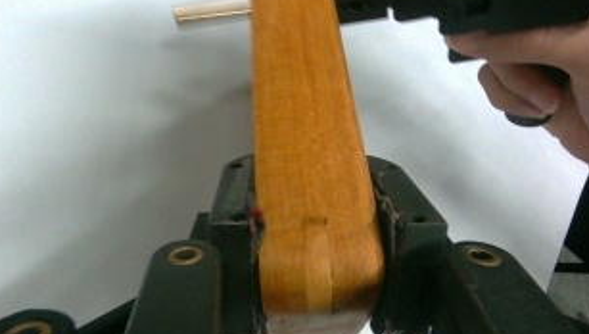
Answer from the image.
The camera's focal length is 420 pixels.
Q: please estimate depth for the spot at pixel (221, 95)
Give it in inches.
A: 9.0 in
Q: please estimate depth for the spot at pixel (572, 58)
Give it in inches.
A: 6.6 in
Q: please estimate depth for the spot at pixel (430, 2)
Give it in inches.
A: 6.4 in
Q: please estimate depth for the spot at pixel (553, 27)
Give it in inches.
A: 6.4 in
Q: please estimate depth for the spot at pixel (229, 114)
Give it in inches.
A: 8.8 in
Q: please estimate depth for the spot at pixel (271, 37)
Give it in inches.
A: 4.3 in
